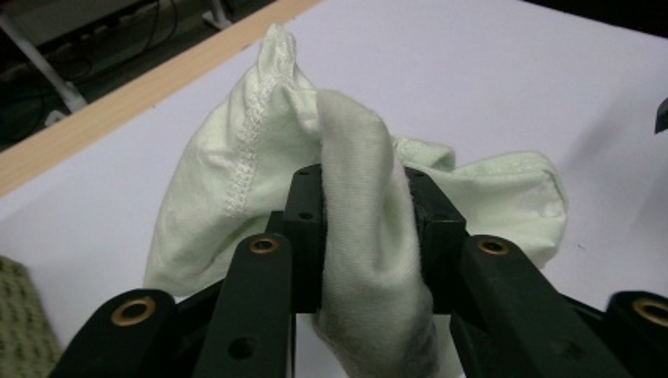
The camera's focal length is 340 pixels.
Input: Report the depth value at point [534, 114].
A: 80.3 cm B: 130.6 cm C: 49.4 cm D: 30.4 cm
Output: D
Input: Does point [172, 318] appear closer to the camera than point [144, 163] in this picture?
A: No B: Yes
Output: B
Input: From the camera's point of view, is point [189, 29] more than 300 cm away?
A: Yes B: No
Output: B
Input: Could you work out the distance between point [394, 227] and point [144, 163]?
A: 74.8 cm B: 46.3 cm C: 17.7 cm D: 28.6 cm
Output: D
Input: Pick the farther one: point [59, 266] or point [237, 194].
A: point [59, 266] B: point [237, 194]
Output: A
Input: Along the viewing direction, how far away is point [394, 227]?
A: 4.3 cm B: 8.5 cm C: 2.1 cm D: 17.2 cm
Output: B
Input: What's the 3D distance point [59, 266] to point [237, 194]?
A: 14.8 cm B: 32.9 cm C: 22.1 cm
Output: C
